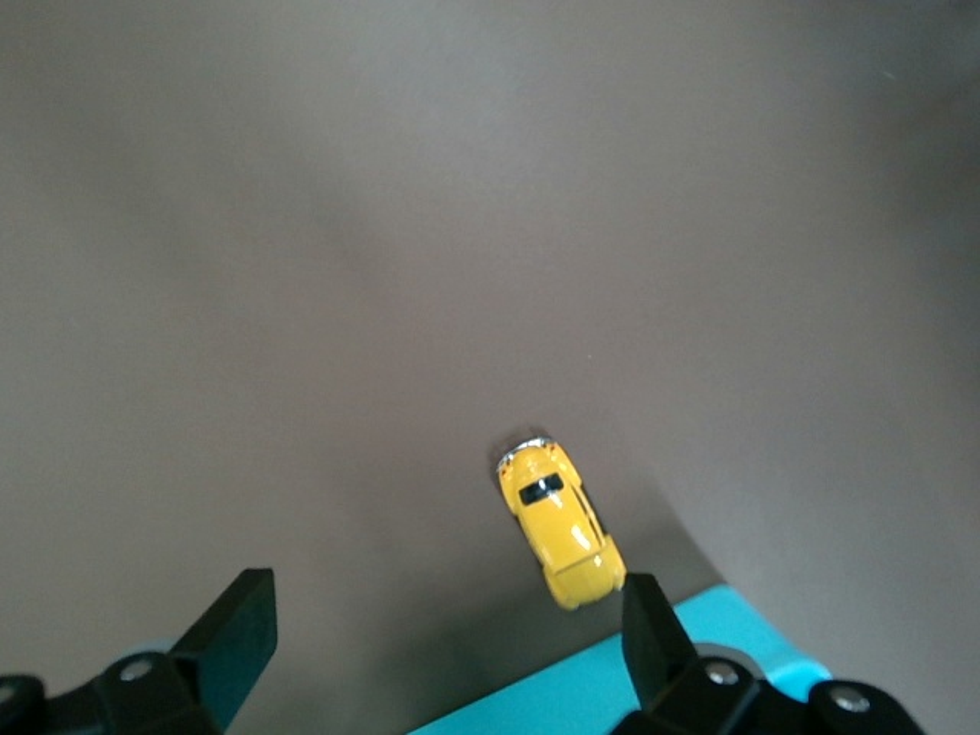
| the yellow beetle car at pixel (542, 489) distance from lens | 33.2 cm. |
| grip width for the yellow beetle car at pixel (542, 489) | 4.1 cm. |
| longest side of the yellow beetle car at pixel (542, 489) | 10.0 cm. |
